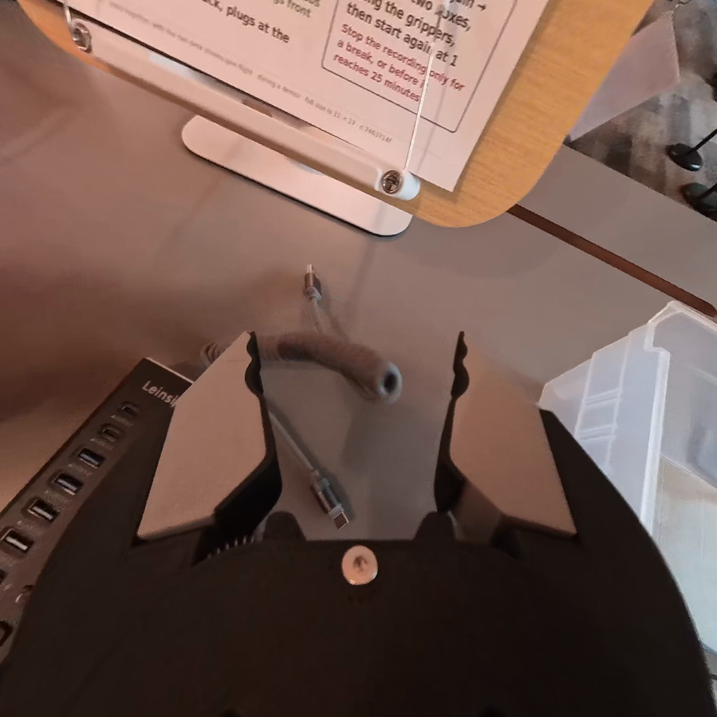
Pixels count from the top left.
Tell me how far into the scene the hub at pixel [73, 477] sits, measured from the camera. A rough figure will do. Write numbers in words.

one hundred fifty millimetres

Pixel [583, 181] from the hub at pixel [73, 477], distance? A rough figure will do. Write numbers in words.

five hundred forty-six millimetres

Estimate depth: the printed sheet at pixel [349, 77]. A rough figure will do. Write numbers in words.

one hundred sixty-four millimetres

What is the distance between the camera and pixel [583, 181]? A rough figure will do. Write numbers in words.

three hundred sixty-eight millimetres

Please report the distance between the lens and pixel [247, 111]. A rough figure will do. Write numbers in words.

one hundred sixty-nine millimetres

